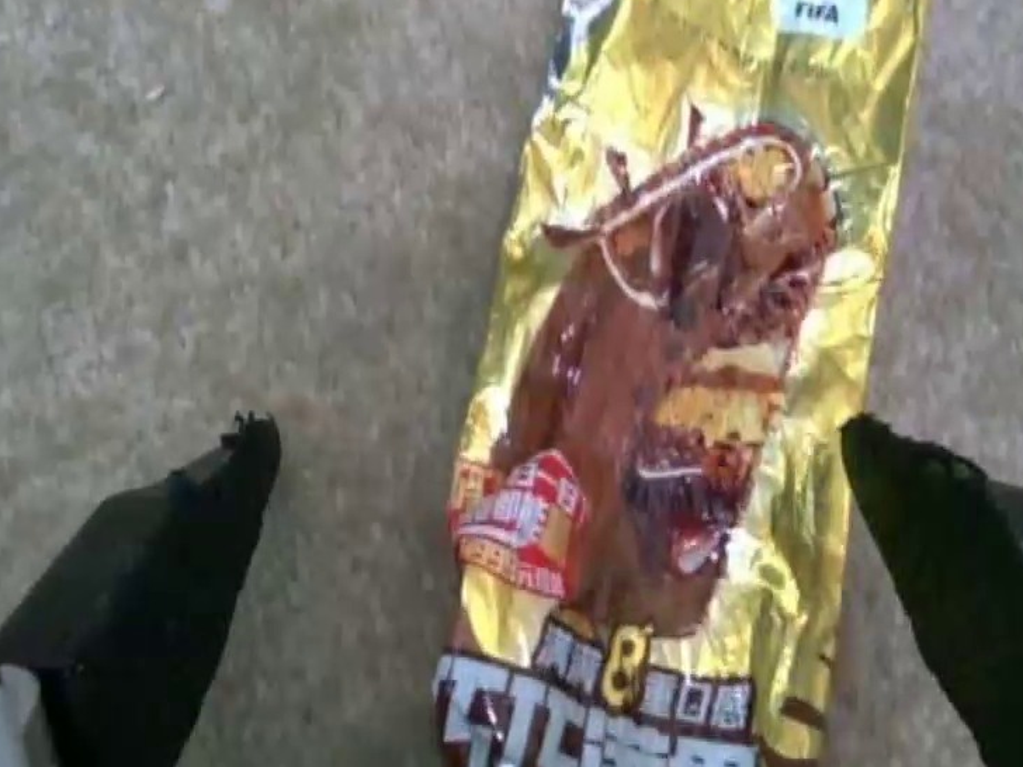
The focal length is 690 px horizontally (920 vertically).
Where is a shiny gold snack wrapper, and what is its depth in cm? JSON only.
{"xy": [647, 509], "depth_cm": 12.2}
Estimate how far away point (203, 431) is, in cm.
12.3
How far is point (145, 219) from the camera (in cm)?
13.1
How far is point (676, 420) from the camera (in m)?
0.127
